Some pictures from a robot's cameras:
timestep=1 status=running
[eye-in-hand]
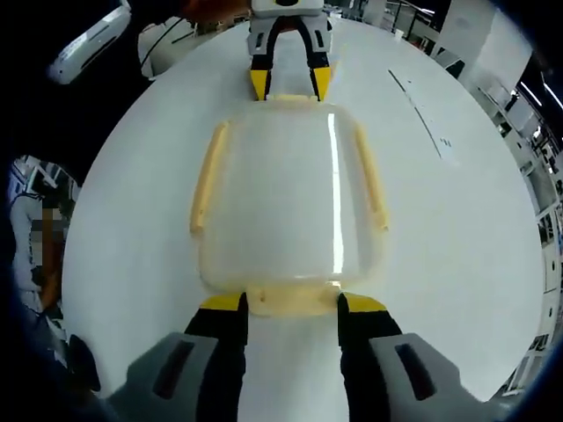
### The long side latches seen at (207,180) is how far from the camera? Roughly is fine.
About 0.14 m

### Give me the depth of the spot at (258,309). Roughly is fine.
About 0.11 m

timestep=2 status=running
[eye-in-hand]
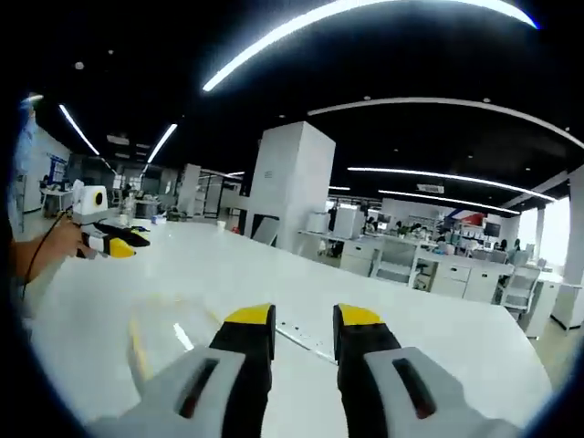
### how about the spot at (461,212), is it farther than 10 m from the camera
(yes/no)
No

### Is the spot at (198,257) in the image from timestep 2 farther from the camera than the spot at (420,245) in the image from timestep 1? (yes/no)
Yes

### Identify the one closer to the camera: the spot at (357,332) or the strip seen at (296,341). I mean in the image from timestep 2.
The spot at (357,332)

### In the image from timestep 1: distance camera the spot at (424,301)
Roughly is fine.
About 0.12 m

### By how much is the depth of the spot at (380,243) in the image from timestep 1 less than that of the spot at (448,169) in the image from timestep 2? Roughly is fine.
3.38 m

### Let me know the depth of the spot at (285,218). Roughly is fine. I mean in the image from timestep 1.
About 0.15 m

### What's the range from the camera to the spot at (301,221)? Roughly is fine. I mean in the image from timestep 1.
About 0.15 m

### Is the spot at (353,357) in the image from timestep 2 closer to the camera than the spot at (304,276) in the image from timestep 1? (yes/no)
Yes

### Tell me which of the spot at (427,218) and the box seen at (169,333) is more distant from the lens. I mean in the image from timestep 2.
The spot at (427,218)

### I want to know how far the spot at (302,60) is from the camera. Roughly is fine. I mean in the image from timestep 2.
About 1.76 m

